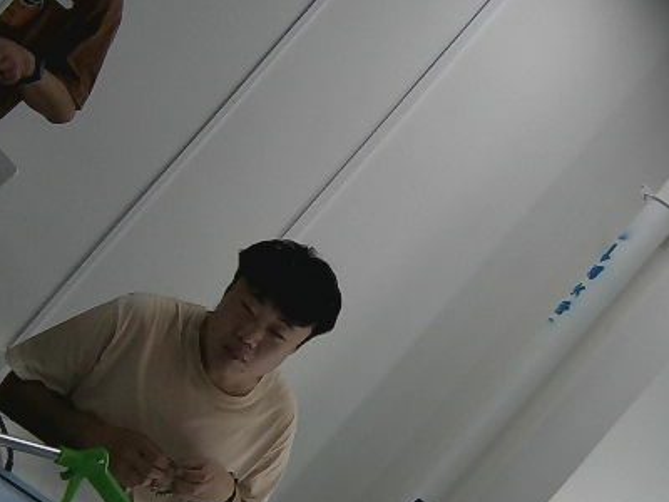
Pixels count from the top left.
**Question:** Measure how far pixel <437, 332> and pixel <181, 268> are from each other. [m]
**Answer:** approx 0.913m

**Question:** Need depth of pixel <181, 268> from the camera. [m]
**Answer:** Approximately 2.601m.

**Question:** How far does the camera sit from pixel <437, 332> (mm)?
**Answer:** The depth is 2743mm.

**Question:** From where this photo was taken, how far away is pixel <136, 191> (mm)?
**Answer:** Depth: 2552mm.

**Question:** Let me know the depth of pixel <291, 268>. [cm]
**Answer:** Its depth is about 129.5cm.

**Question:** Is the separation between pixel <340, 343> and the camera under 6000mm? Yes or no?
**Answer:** Yes.

